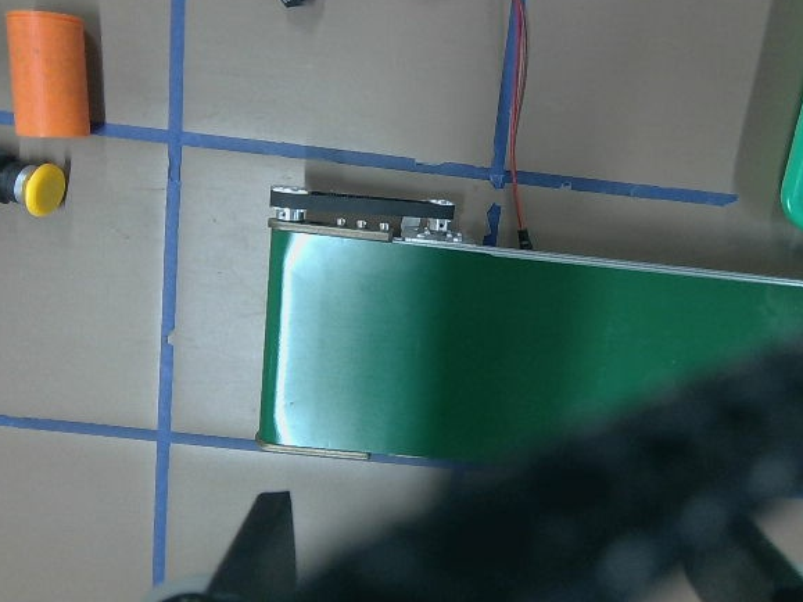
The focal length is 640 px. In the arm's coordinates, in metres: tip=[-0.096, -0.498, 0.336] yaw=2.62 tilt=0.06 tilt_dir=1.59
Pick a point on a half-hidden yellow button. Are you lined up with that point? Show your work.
Half-hidden yellow button: pixel (45, 186)
Where the gripper would land: (442, 293)
Offset right in the picture ≈ -0.280 m
Offset up in the picture ≈ 0.076 m
Picture right, in the arm's axes = (cos(yaw), sin(yaw)) = (cos(2.62), sin(2.62)) = (-0.867, 0.498)
Picture up, in the arm's axes = (-sin(yaw), cos(yaw)) = (-0.498, -0.867)
Move = offset right × picture right + offset up × picture up = -0.280 × (-0.867, 0.498) + 0.076 × (-0.498, -0.867) = (0.205, -0.205) m
Goal = tip + move = (-0.096, -0.498) + (0.205, -0.205) = (0.109, -0.703) m
Distance to move = √(0.205² + (-0.205)²) = 0.290 m
Lined up (within 0.02 m)? 0.290 ≥ 0.02, so no
